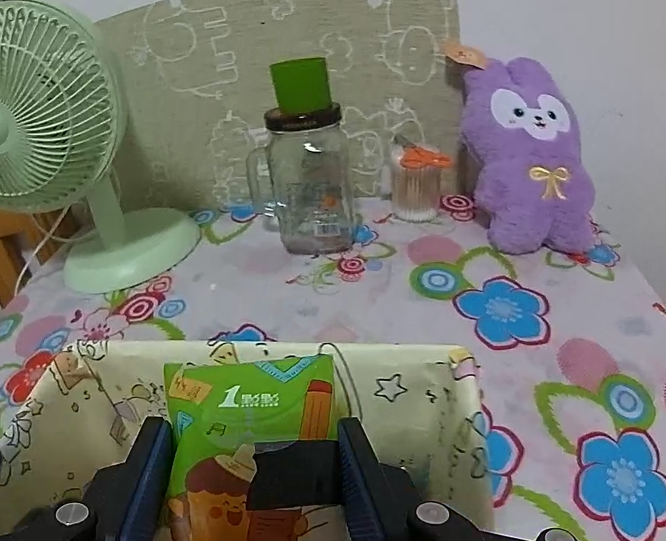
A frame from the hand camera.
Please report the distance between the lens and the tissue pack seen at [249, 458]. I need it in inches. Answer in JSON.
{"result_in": 3.9}
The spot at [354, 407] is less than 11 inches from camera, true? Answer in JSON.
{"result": true}
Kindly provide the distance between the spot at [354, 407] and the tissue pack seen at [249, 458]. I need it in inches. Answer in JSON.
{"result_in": 3.8}
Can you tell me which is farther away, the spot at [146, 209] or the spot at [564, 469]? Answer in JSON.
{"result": "spot at [146, 209]"}
